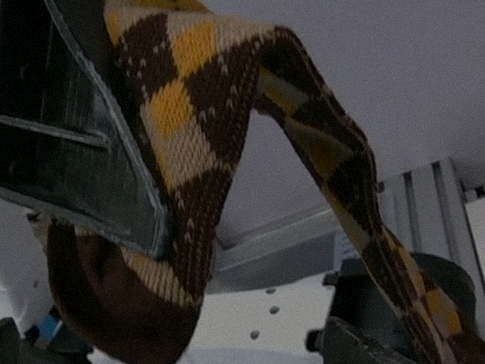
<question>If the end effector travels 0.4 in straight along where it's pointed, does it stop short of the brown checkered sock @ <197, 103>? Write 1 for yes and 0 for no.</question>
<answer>1</answer>
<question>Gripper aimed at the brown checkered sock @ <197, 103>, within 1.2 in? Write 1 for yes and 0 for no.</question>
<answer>0</answer>
